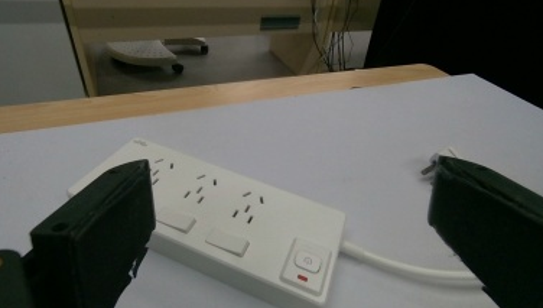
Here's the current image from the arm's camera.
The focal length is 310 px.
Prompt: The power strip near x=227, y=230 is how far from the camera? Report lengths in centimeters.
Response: Roughly 23.4 centimeters.

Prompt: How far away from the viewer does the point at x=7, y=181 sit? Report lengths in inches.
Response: Roughly 10.7 inches.

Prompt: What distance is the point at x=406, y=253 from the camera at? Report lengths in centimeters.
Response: Roughly 27.1 centimeters.

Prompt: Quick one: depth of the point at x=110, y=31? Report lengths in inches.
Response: Roughly 49.1 inches.

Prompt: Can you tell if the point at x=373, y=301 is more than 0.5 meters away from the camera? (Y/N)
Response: N.

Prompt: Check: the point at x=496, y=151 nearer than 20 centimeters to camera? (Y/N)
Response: N.

